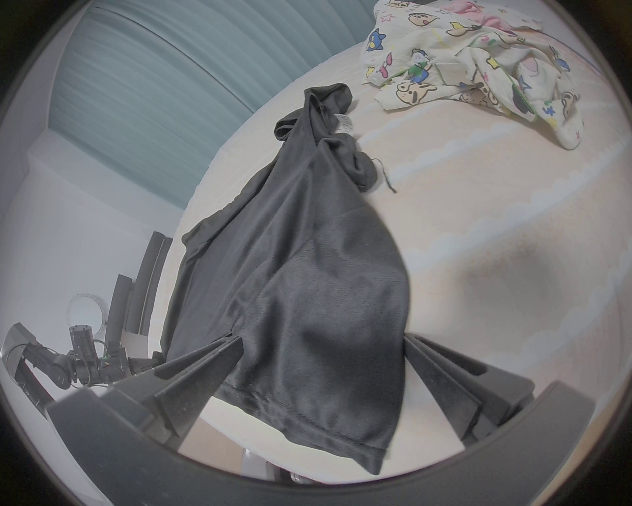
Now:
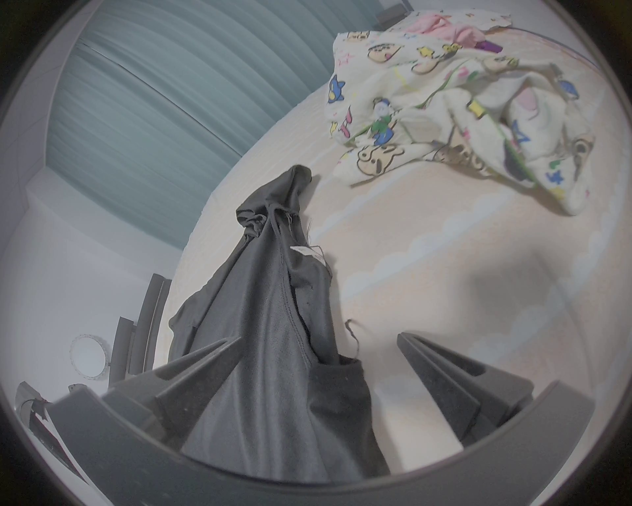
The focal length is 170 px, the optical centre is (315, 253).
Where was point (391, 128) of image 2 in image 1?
[427, 70]
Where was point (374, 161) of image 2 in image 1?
[411, 92]
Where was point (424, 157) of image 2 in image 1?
[452, 96]
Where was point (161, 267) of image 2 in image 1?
[162, 225]
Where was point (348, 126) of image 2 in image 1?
[387, 67]
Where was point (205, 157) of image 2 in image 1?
[217, 113]
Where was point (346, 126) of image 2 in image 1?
[386, 67]
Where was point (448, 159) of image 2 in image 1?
[471, 99]
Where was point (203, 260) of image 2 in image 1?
[217, 198]
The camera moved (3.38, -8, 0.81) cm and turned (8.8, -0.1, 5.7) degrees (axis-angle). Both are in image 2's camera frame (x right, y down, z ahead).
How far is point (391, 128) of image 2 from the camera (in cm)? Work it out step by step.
Same point in image 1: (427, 70)
Lens distortion: too large to triangulate
Depth by eye ~ 13.4 cm
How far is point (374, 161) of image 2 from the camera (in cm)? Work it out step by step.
Same point in image 1: (411, 92)
Lens distortion: too large to triangulate
Depth by eye ~ 15.1 cm
